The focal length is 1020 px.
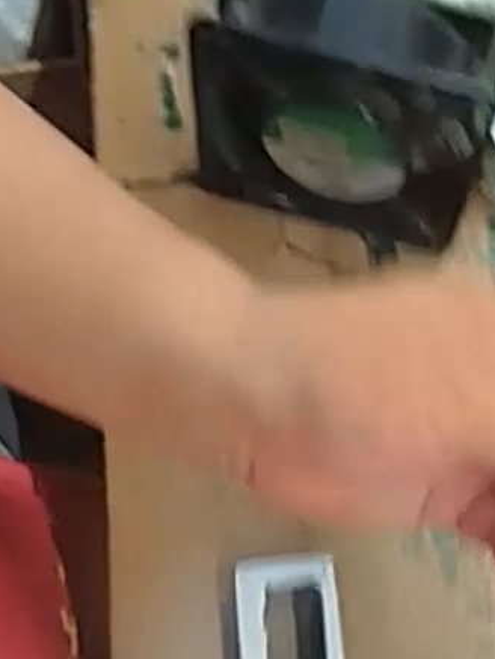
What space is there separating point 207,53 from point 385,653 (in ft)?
0.809

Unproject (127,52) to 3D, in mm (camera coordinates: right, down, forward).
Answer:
(-58, -136, 515)

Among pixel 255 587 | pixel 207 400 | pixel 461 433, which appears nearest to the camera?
pixel 461 433

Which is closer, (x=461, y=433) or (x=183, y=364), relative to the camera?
(x=461, y=433)

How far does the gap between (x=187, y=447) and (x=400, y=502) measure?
0.066m

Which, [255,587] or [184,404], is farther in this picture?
[255,587]

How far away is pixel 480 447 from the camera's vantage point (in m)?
0.263

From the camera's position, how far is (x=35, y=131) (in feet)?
1.182

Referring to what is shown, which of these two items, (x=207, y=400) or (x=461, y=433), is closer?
(x=461, y=433)

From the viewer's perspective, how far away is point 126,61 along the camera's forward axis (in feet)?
1.691

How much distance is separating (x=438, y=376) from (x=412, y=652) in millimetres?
171

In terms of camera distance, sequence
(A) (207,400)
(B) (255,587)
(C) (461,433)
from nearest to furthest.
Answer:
(C) (461,433) → (A) (207,400) → (B) (255,587)

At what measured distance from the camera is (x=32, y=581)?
44.1cm

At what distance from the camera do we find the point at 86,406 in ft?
1.098

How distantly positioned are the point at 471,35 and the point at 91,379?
19.6 centimetres

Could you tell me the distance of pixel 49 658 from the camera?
41.0 centimetres

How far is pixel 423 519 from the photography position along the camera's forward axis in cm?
30.4

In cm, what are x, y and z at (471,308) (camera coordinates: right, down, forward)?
(6.2, -0.6, 27.8)

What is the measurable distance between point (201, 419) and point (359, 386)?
5.3 cm

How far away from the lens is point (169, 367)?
0.295 meters

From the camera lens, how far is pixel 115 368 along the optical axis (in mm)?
315

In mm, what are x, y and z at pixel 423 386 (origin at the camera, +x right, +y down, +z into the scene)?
(46, 15, 264)

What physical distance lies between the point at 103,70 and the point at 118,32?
21mm
